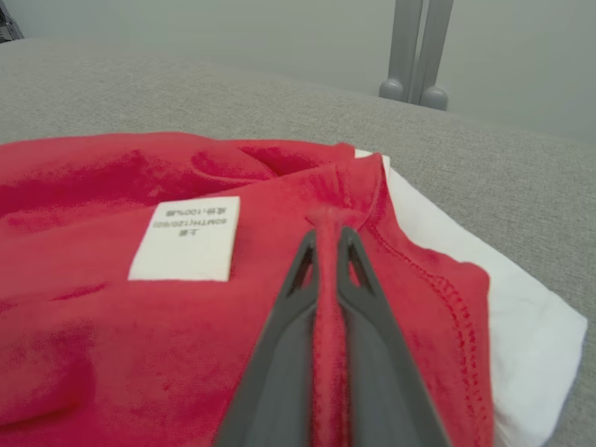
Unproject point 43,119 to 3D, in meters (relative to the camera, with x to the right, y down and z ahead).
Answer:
(-0.202, -0.082, 0.302)

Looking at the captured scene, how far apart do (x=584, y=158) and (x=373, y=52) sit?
35.7 centimetres

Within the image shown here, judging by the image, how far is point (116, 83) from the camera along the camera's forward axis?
1.135ft

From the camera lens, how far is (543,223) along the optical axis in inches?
8.68

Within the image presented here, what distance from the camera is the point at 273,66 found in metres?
0.64

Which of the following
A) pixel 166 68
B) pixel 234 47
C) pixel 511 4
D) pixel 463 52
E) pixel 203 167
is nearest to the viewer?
pixel 203 167

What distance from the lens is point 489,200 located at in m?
0.23

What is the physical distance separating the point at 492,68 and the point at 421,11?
0.424ft

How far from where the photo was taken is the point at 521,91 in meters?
0.51

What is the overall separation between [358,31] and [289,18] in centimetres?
11.1

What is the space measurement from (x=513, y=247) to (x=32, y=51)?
0.50 metres

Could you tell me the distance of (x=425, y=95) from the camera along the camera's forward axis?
57.2cm

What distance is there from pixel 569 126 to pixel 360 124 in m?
0.41

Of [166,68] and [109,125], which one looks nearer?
[109,125]

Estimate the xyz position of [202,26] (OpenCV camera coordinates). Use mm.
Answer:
(-163, -335, 636)

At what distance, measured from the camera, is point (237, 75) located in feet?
1.21

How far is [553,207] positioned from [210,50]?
0.61 metres

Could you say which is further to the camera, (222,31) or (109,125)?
(222,31)

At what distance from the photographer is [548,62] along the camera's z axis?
18.61 inches

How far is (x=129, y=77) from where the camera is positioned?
0.36 meters

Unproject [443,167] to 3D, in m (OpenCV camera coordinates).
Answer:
(0.101, -0.039, 0.259)

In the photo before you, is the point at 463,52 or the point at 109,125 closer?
the point at 109,125

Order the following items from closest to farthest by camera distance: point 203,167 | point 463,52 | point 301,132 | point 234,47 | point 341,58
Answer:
point 203,167 → point 301,132 → point 463,52 → point 341,58 → point 234,47
